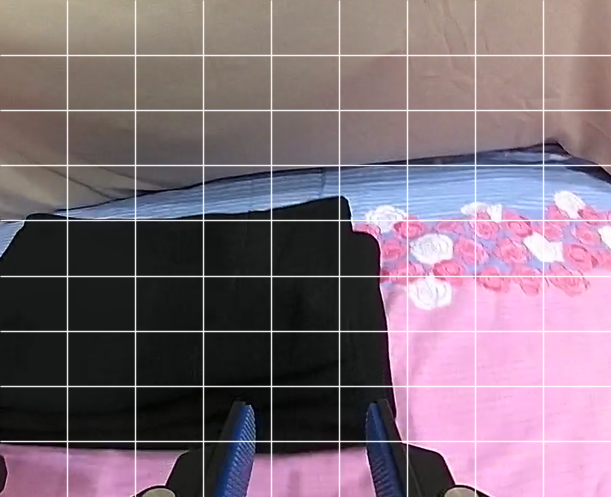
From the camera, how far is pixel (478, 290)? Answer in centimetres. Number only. 32
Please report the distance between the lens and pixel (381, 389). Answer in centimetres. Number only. 22
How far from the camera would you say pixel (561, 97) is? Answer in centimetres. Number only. 37
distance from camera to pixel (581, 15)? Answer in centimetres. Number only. 31
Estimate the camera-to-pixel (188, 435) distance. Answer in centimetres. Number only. 23
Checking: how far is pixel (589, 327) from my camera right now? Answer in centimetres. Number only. 28
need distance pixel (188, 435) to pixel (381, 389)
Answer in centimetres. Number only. 11
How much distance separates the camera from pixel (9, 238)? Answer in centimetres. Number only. 47
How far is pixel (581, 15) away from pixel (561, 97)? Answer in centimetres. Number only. 9
